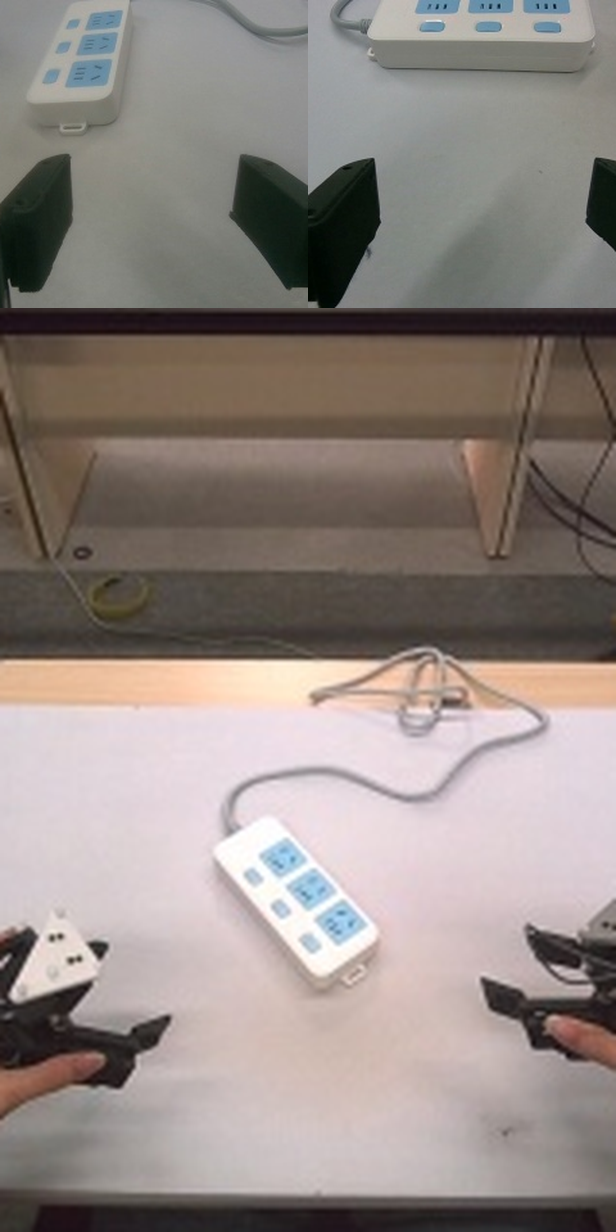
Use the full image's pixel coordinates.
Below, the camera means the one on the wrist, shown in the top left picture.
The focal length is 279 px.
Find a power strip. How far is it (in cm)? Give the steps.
Location: (81, 63)
Endpoints: (45, 58), (123, 72)
Size in pixels = sqrt((123 - 45)**2 + (72 - 58)**2) = 79 px
Real size ~ 7.3 cm
Distance from the camera = focal length * real size / size in pixels = 279 * 7.3 / 79 = 25.8 cm
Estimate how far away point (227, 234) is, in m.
0.164
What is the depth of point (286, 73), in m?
0.238
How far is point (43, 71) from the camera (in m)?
0.238
